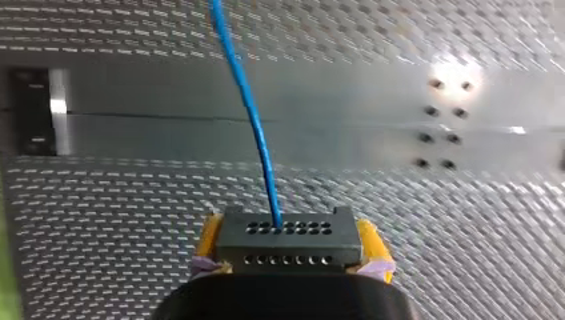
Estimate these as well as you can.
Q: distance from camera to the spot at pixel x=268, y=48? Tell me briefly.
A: From the lens, the spot at pixel x=268, y=48 is about 43.0 centimetres away.
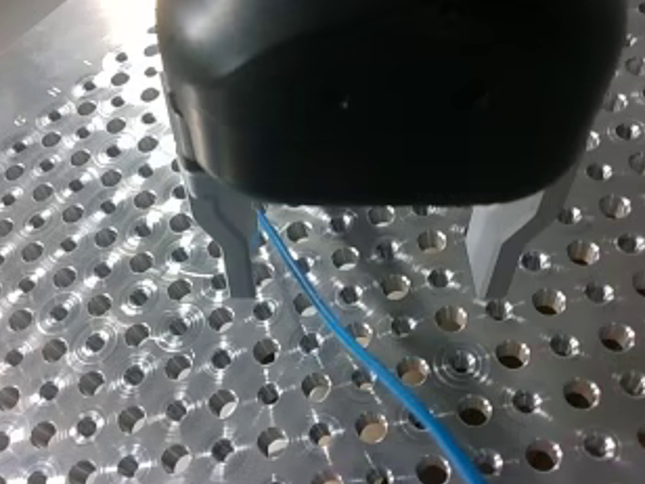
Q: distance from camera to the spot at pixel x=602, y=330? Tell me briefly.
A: From the lens, the spot at pixel x=602, y=330 is about 17.7 centimetres away.
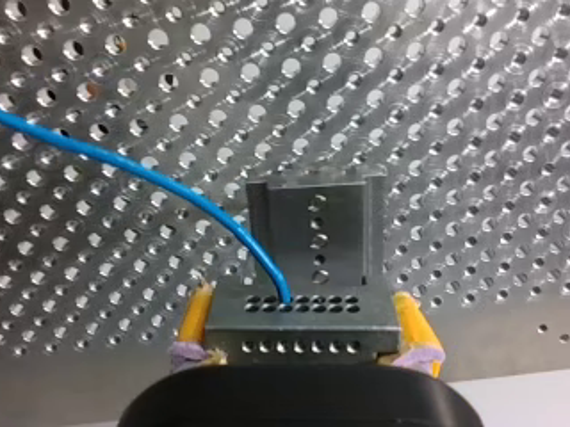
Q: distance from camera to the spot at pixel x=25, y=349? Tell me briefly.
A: From the lens, the spot at pixel x=25, y=349 is about 33.2 centimetres away.
